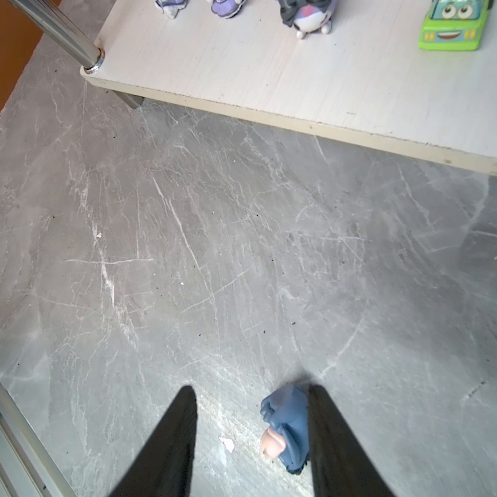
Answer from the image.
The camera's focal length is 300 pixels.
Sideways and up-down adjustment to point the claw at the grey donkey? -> Right by 2.2 centimetres and down by 10.2 centimetres.
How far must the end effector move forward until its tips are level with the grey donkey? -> Approximately 5.6 centimetres.
